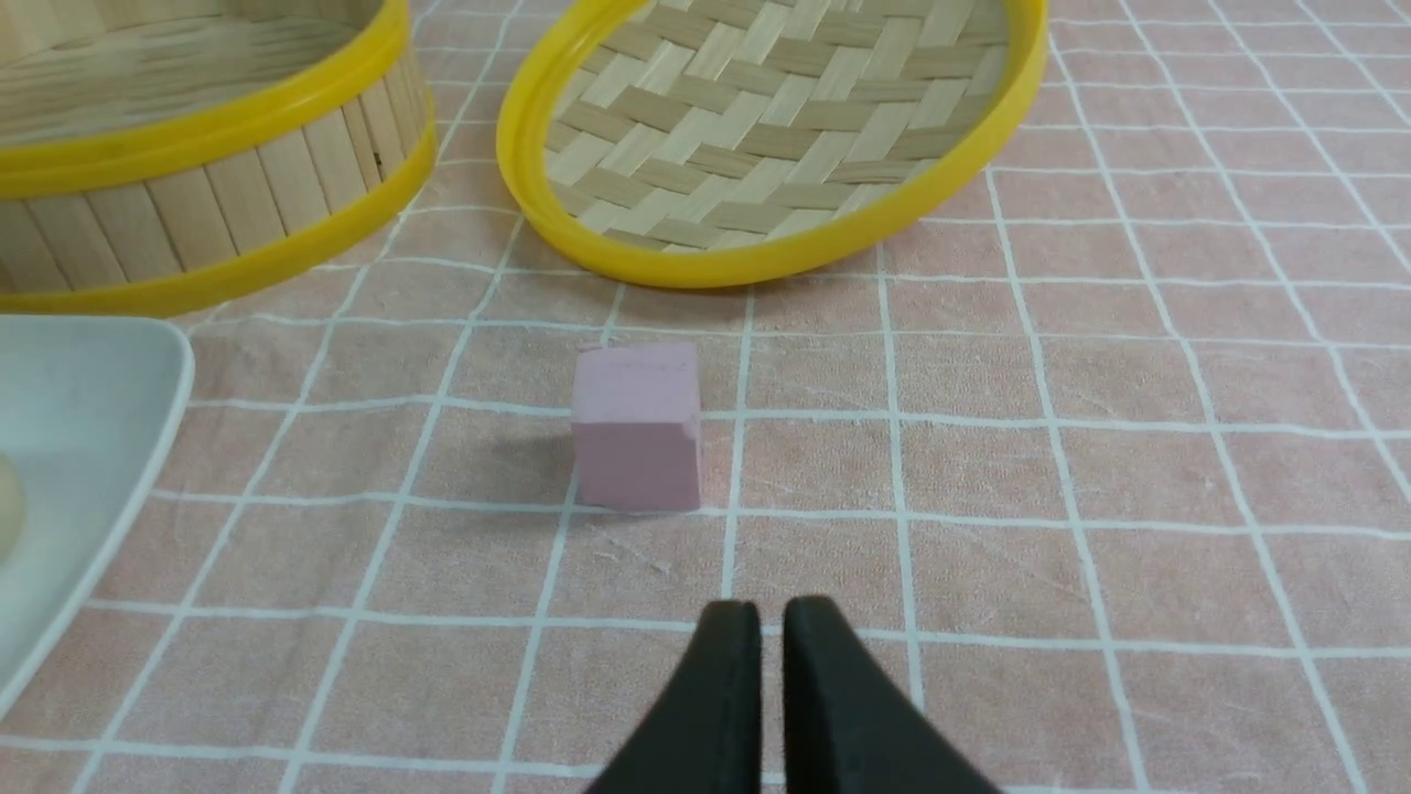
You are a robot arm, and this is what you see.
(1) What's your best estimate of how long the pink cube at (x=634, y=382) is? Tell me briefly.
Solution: From one end to the other, the pink cube at (x=634, y=382) is roughly 4.8 cm.
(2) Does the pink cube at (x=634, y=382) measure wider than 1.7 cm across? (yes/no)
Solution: yes
